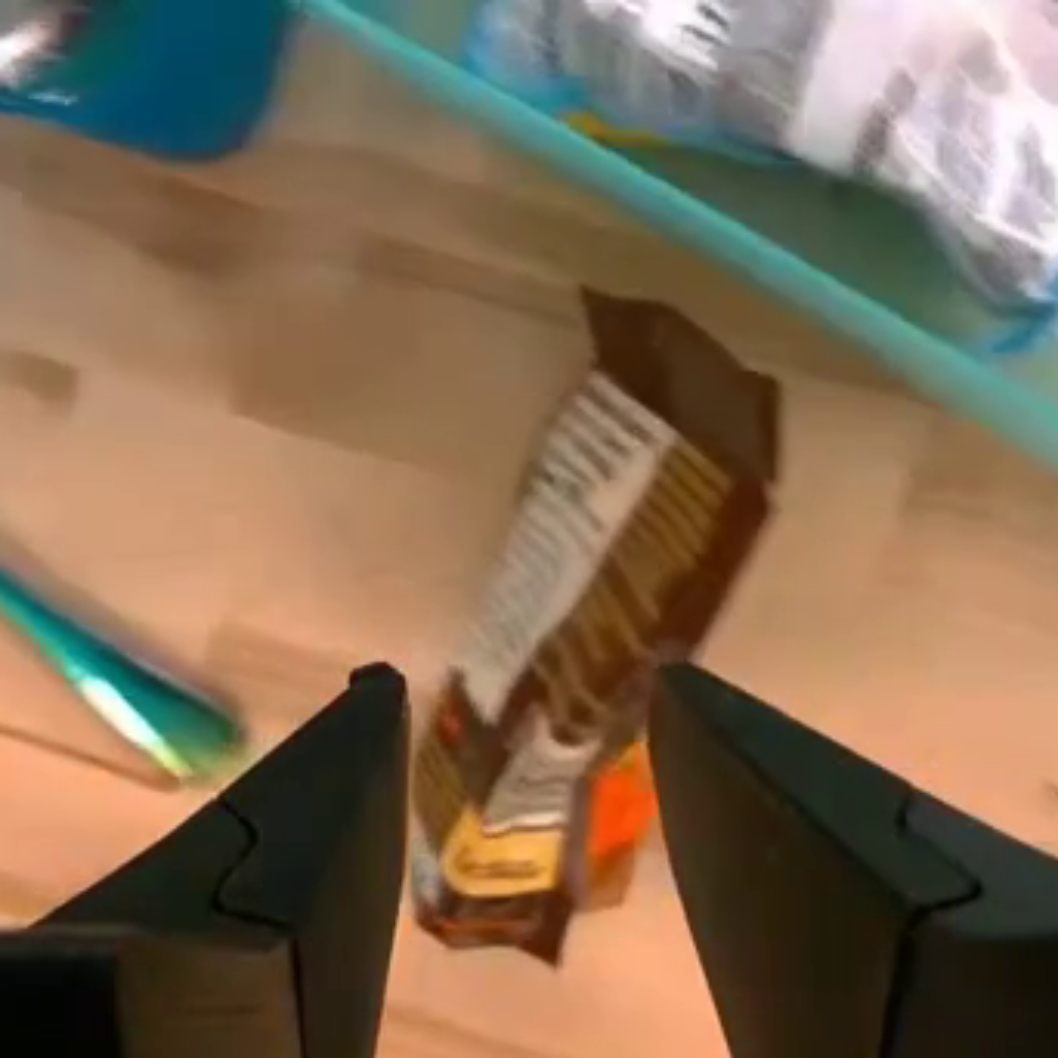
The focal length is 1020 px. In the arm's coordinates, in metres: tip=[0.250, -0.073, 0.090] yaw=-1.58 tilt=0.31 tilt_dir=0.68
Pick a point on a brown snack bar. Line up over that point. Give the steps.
Brown snack bar: at (583, 663)
Going straight down, the gripper lands at: (588, 634)
Offset right in the image ≈ -0.001 m
Offset up in the image ≈ -0.005 m
Image right, in the arm's axes = (cos(yaw), sin(yaw)) = (cos(-1.58), sin(-1.58)) = (-0.009, -1.000)
Image up, in the arm's axes = (-sin(yaw), cos(yaw)) = (1.000, -0.009)
Move = offset right * image right + offset up * image up = -0.001 * (-0.009, -1.000) + (-0.005) * (1.000, -0.009) = (-0.005, 0.001) m
Target = tip + move = (0.250, -0.073) + (-0.005, 0.001) = (0.245, -0.072) m
Length of the move = sqrt((-0.005)^2 + 0.001^2) = 0.005 m
Lined up before the move (within 0.02 m)? 0.005 < 0.02, so yes
